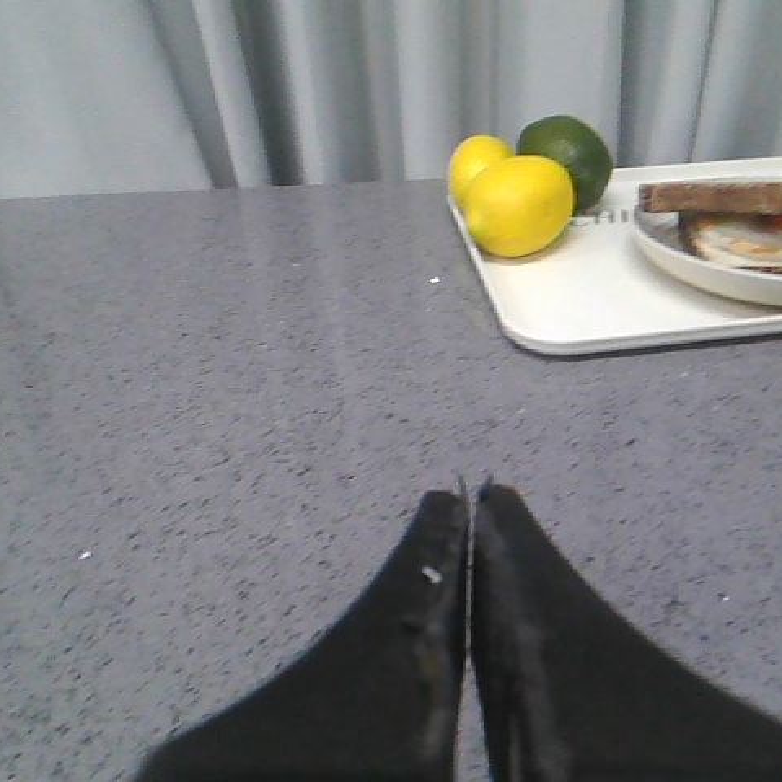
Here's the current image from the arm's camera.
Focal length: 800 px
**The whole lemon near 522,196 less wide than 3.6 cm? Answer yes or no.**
No

